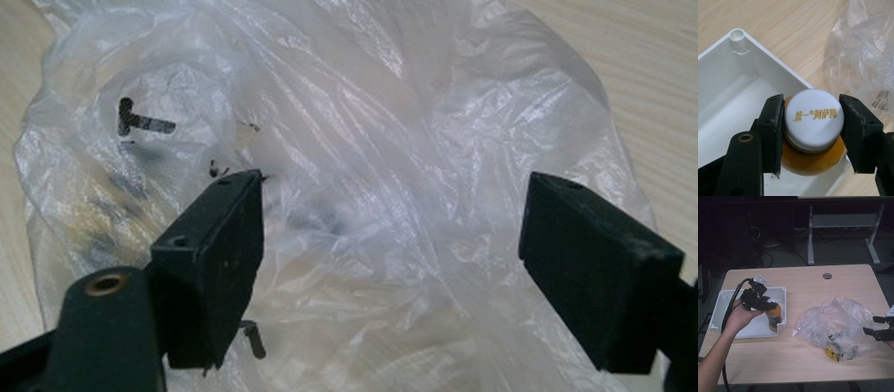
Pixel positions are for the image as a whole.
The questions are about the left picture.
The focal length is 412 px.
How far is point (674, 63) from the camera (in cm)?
25.4
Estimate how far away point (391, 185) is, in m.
0.19
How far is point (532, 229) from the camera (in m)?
0.09
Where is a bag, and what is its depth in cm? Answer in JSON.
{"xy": [331, 82], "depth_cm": 20.4}
